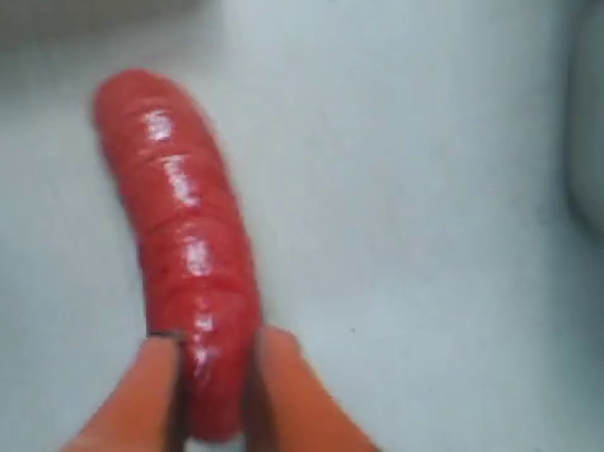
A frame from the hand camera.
camera depth of the sausage: 14 cm.
estimated width of the sausage: 3 cm.
longest extent of the sausage: 9 cm.
